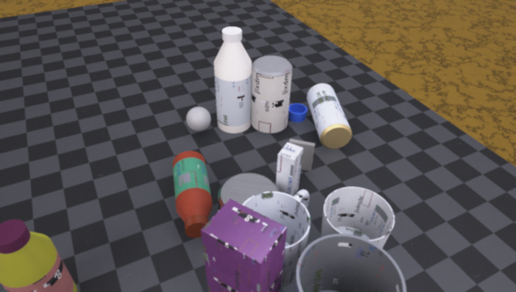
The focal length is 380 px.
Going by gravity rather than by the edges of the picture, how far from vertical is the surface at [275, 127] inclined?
Approx. 0 deg
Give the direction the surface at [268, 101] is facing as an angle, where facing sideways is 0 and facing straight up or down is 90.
Approx. 0 deg
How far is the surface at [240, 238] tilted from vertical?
Approx. 90 deg
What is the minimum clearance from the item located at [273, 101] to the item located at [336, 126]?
Approx. 43 mm
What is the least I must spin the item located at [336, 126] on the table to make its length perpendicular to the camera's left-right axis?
Approx. 6 deg
